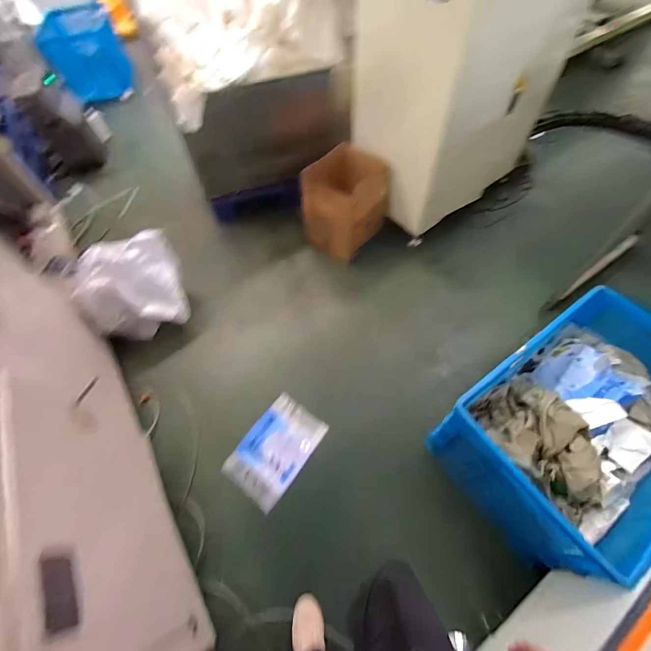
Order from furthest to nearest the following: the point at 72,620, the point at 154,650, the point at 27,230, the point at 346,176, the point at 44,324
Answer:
the point at 27,230 > the point at 346,176 > the point at 44,324 > the point at 154,650 > the point at 72,620

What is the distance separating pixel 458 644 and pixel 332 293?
1.60 metres

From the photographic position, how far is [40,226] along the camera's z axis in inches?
79.52

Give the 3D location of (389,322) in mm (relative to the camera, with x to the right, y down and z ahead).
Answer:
(401, -17, 2065)

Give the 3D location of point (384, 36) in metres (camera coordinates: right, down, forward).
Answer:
(0.249, -1.228, 1.401)

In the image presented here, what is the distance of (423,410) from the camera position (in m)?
1.96

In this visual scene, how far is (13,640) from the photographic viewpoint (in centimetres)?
52.8

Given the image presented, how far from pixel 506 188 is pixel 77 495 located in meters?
2.56

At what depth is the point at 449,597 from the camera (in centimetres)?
119.7

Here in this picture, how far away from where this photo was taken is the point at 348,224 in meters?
1.84

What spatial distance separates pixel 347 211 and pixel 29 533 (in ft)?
5.53

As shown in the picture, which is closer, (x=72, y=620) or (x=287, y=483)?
(x=72, y=620)

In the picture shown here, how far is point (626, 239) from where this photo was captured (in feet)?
6.07

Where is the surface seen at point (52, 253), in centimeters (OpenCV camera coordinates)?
(-166.5, -43.8, 201.2)

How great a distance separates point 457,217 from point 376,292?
732 millimetres

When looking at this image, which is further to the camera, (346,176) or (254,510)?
(346,176)

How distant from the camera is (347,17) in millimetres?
1866

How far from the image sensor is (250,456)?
4.563ft

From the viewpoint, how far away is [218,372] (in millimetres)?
1679

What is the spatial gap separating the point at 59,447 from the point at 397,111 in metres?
1.85

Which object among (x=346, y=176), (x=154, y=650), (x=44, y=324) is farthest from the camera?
(x=346, y=176)

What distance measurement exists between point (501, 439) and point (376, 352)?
105.2 cm

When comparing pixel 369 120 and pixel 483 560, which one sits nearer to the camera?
pixel 483 560
